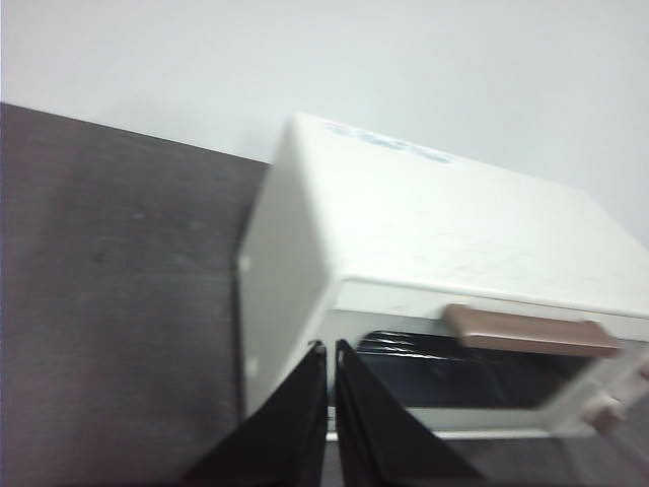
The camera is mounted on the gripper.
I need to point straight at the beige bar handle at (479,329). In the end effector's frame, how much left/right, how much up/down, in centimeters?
Right by 8.6 centimeters and down by 7.2 centimeters
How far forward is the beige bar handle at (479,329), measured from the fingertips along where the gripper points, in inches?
Around 5.2 inches
